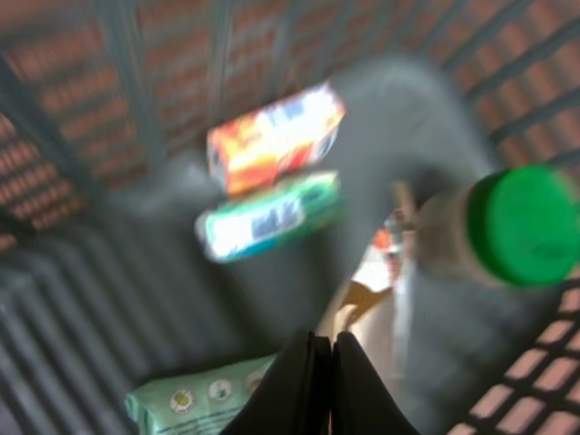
Consider the lid. Is the basket at (79, 66) to its right or its left in the image? -> left
To get the lid onto the basket at (79, 66), is the required image direction down or up? -> up
In the robot's view, is the lid wider than 4.7 in? (Y/N) -> N
Is the lid farther from or closer to the camera than the basket at (79, 66)? State which. -> farther
